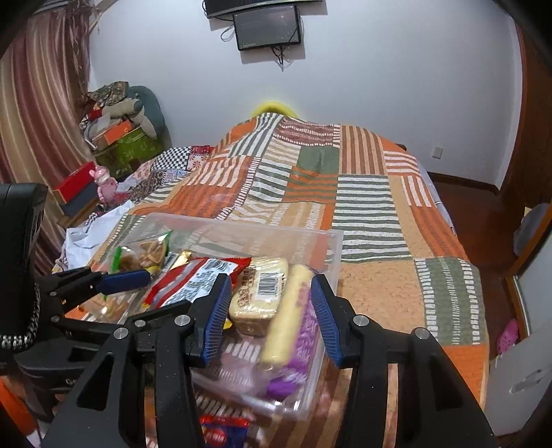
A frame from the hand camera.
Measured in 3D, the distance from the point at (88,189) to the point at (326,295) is 123.7 centimeters.
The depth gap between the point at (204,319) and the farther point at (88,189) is 73.1 centimeters.
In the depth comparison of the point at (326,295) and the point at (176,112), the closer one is the point at (326,295).
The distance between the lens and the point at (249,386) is 15.4 centimeters.
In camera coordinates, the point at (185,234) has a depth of 24.6 centimeters.
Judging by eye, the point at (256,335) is 19.2 centimeters from the camera.
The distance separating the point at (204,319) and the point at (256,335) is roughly 13.4 centimeters.
